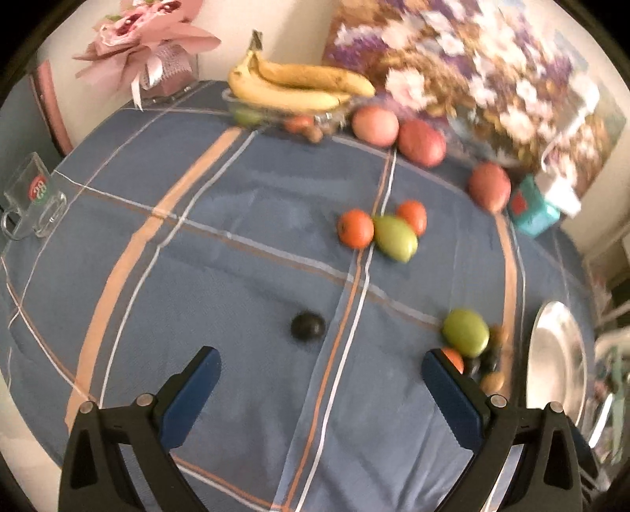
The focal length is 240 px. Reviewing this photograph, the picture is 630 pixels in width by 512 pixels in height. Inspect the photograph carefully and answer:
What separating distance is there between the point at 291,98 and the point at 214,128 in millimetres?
99

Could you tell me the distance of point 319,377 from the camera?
172 mm

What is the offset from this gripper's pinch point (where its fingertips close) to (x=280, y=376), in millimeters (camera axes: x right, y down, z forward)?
(-27, 39, 37)

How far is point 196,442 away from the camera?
0.442 ft

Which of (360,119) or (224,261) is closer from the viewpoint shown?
(224,261)

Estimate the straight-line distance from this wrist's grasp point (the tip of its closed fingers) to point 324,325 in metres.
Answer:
0.05

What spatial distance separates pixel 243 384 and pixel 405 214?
0.20m

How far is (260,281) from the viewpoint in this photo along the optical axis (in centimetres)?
18.7

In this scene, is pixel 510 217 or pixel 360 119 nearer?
pixel 360 119

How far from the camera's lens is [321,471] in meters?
0.14

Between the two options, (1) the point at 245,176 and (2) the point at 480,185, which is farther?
(2) the point at 480,185

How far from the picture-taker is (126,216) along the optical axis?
0.18 m

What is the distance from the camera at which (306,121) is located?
0.773 ft

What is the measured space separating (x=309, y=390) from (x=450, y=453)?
6.44 inches

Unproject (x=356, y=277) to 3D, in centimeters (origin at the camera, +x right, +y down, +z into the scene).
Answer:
(3.3, 0.1, 20.4)

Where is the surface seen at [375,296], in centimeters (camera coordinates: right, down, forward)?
(4.9, 1.8, 20.2)

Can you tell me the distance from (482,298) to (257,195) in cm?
26.1

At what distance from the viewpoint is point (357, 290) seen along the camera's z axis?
0.658ft

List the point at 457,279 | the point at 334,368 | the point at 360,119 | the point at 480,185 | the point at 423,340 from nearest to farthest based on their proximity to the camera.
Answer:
the point at 334,368 → the point at 423,340 → the point at 457,279 → the point at 360,119 → the point at 480,185

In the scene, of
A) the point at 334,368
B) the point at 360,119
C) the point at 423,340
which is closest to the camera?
the point at 334,368

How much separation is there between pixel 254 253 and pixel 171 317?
3.41 inches

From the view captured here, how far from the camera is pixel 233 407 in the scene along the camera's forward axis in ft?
0.50

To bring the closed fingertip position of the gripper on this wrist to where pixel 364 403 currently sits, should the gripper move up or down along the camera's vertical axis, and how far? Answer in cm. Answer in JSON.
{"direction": "down", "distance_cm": 6.6}

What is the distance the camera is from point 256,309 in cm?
18.0

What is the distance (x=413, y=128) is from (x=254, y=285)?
11.01 inches

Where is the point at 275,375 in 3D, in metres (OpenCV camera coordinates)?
(-0.032, 0.073, 0.167)

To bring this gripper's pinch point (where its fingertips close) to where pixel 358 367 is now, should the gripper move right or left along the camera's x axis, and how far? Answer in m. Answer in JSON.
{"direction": "right", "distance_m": 0.032}
